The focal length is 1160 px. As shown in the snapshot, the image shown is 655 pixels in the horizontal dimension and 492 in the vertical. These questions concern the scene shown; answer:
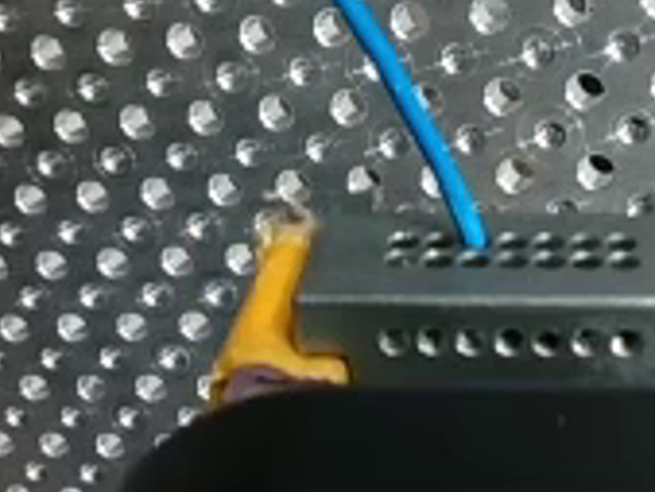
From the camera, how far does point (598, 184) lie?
27.2 centimetres

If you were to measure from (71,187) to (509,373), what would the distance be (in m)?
0.236

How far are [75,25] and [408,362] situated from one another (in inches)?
8.62

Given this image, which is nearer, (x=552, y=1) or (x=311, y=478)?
(x=311, y=478)

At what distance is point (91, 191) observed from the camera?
335mm

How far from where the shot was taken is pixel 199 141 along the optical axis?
311mm

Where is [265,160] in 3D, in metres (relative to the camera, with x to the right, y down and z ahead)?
(-0.016, -0.022, 0.306)

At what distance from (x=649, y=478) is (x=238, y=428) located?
0.098 feet

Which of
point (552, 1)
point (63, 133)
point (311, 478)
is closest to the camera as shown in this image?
point (311, 478)

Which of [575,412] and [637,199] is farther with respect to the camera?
[637,199]

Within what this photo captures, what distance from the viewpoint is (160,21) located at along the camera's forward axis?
0.301 metres

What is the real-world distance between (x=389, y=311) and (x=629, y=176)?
167 mm

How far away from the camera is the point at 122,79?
1.025 ft

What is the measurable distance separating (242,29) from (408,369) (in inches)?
7.45

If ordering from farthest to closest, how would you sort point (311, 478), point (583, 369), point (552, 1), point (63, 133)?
point (63, 133), point (552, 1), point (583, 369), point (311, 478)

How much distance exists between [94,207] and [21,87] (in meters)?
0.037

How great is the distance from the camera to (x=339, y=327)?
11.6 cm

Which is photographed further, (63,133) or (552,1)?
(63,133)

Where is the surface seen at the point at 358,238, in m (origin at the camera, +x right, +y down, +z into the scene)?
(0.003, -0.001, 0.124)

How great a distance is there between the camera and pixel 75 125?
1.075ft

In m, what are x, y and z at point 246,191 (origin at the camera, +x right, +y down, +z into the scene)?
(-0.021, -0.014, 0.312)

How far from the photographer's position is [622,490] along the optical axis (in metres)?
0.077

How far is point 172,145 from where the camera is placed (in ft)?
1.034
